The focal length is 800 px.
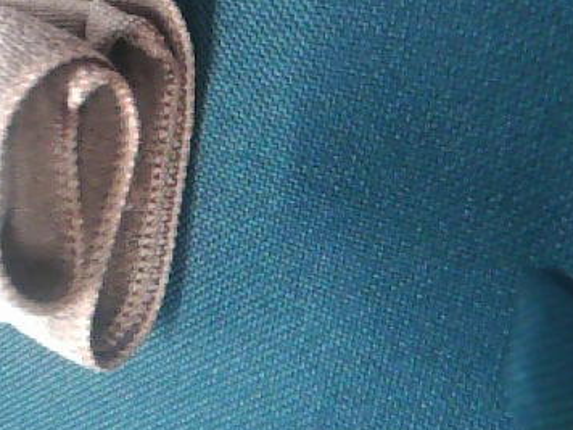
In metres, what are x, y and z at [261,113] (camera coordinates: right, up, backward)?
(-0.006, 0.023, -0.181)

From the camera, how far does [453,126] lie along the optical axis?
0.529 ft

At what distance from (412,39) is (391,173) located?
28mm

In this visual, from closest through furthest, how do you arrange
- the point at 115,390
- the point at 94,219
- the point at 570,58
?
the point at 570,58 → the point at 94,219 → the point at 115,390

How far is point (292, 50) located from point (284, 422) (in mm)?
86

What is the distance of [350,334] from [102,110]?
73 millimetres

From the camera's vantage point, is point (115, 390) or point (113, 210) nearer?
point (113, 210)

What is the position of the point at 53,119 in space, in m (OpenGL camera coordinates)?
(-0.049, 0.020, -0.167)

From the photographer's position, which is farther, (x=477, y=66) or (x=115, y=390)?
(x=115, y=390)

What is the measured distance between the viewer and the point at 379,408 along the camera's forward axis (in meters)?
0.181

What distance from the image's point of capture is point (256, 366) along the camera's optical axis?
0.639ft

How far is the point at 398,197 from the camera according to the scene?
170 millimetres

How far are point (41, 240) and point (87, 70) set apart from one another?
40mm

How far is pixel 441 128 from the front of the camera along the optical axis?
0.162 meters

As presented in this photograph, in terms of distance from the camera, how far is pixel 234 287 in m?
0.193

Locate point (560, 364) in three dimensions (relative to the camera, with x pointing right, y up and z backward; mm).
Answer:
(35, -19, -109)

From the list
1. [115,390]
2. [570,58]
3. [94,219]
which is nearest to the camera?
[570,58]

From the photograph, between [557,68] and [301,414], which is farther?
[301,414]

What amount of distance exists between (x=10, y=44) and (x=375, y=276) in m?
0.091

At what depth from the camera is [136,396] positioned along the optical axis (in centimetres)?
21.4

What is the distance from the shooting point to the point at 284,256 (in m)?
0.185

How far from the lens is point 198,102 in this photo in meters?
0.188

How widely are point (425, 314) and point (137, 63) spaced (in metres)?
0.083
